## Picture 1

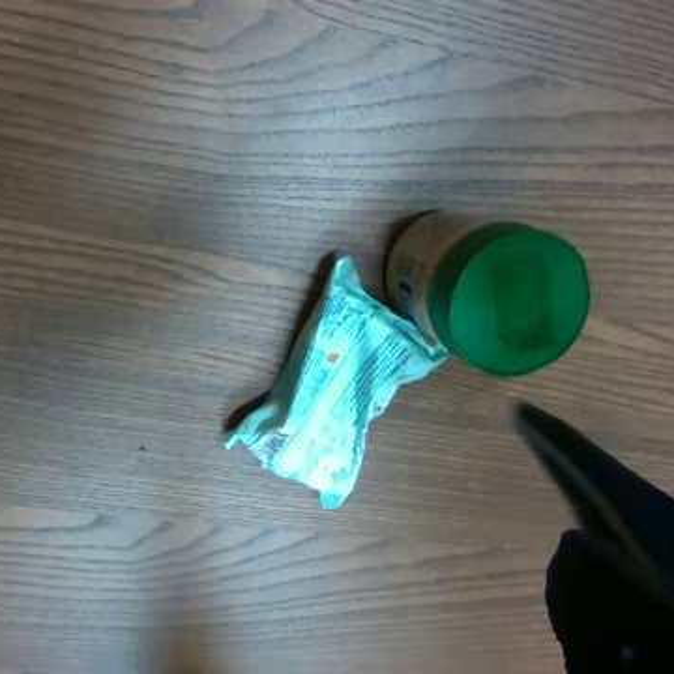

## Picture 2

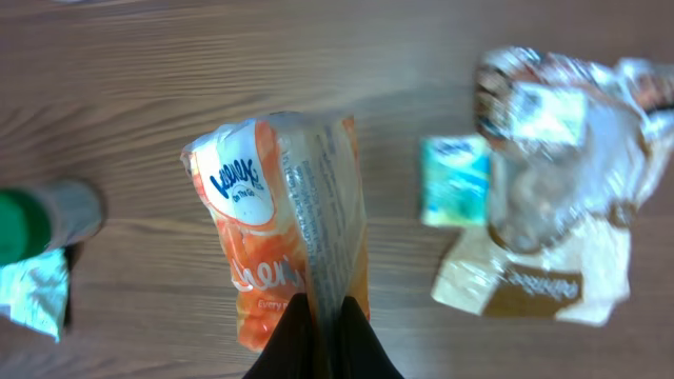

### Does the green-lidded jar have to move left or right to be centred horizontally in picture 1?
left

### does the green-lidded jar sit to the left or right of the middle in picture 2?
left

